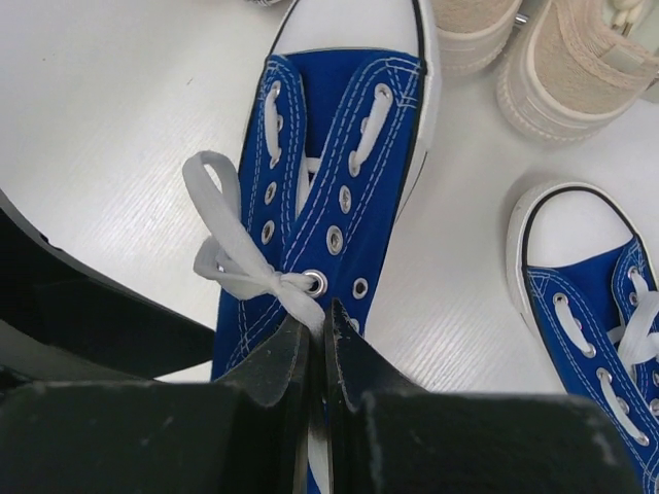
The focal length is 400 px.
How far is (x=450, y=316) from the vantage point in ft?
1.013

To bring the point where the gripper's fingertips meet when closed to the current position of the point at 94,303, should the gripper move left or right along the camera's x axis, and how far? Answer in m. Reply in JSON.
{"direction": "left", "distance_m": 0.084}

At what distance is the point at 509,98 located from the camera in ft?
0.862

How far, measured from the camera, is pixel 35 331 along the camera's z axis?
5.60 inches

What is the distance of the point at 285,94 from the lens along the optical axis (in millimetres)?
155

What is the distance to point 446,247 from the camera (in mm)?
309

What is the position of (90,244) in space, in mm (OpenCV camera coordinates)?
(-204, -5, 341)

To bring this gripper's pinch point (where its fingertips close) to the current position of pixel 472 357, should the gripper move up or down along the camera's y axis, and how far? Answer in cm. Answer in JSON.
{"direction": "down", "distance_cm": 6.2}

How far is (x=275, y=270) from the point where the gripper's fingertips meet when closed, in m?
0.023

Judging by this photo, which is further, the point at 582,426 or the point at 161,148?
the point at 161,148

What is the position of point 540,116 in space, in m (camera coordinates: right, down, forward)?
(0.131, -0.083, 0.248)

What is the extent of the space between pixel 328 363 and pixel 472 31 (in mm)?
227

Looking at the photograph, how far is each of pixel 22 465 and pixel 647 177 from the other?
37.4cm

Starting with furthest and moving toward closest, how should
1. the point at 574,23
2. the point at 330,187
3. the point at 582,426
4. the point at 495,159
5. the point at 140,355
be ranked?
the point at 495,159 > the point at 574,23 > the point at 140,355 > the point at 330,187 > the point at 582,426

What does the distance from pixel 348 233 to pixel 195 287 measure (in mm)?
226

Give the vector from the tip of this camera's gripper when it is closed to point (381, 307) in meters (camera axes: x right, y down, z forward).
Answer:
(0.044, 0.024, 0.165)

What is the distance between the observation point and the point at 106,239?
34.0 cm

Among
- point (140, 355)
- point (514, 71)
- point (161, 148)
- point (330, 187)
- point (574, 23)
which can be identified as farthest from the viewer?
point (161, 148)

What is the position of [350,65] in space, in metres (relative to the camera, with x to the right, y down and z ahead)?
(0.008, -0.071, 0.153)

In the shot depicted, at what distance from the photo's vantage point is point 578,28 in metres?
0.203

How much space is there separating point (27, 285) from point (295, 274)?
0.093 meters

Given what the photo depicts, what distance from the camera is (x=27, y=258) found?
135mm

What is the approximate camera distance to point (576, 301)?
251 millimetres

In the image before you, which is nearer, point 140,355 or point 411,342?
point 140,355

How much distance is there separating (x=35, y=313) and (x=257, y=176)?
0.093 metres

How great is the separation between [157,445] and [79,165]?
38.1cm

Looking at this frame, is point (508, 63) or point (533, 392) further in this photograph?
point (533, 392)
